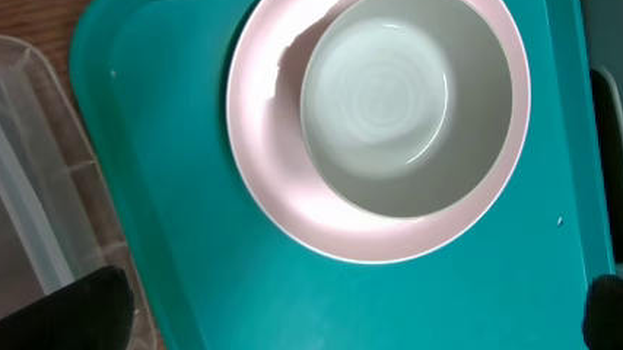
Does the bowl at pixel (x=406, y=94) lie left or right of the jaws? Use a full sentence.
For alignment with the bowl at pixel (x=406, y=94), the direction of travel is right.

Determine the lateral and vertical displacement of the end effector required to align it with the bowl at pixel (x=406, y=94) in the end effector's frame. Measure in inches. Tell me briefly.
Go 1.1 inches right and 1.6 inches down.

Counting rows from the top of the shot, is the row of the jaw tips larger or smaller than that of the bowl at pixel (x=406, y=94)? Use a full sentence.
The row number is larger for the jaw tips.

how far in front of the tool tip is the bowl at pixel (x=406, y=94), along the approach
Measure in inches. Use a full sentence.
For the fingertips to be even with the bowl at pixel (x=406, y=94), the arm must advance 8.0 inches.

